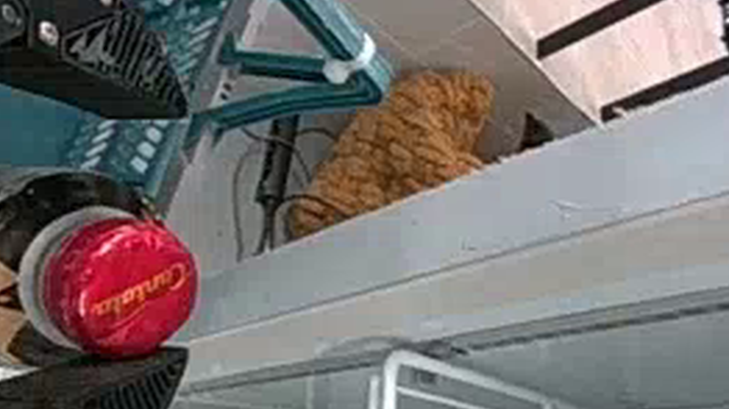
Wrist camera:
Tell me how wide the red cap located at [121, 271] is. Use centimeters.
3.4 cm
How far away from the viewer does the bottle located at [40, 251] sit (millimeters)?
144 mm
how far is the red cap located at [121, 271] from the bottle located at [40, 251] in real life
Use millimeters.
19 mm
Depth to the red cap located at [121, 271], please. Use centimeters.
14.6 cm
